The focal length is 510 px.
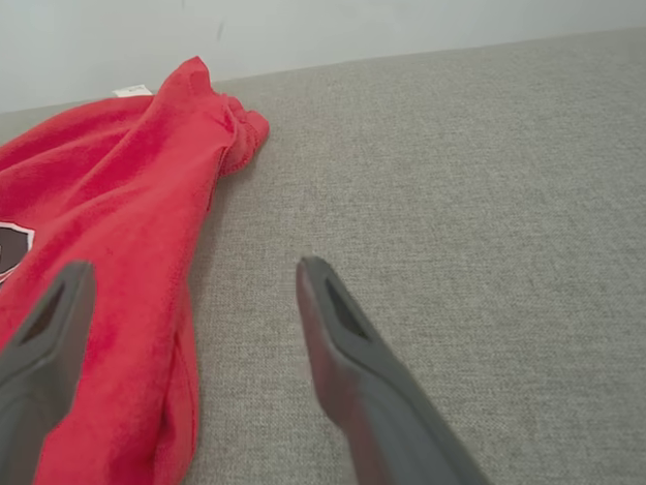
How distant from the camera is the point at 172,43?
54.5cm

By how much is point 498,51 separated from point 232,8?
0.932 ft

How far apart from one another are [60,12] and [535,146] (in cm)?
50.6

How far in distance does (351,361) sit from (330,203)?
156mm

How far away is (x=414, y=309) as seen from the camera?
186 mm

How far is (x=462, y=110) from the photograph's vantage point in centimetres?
30.0

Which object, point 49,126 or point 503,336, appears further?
point 49,126

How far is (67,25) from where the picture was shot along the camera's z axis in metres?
0.53

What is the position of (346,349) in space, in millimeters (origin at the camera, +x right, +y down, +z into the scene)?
(4, 18, 87)

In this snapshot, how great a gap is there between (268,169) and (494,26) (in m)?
0.39

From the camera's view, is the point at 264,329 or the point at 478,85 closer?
the point at 264,329

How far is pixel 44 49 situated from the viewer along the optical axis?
53.8 centimetres

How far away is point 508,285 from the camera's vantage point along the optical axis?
19.3 centimetres

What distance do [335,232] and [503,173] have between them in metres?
0.08

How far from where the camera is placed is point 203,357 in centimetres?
17.3

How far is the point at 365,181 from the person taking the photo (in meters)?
0.25

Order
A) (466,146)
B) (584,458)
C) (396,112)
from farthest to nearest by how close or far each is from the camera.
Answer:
1. (396,112)
2. (466,146)
3. (584,458)

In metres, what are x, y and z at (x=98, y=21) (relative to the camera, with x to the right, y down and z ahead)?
(-0.243, -0.245, 0.525)

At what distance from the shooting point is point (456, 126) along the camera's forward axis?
0.28 metres

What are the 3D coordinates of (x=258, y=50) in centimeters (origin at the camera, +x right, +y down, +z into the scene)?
(-6.9, -20.9, 55.4)

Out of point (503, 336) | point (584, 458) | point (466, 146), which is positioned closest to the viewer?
point (584, 458)

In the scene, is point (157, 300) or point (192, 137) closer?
point (157, 300)

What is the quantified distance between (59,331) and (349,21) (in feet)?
1.73
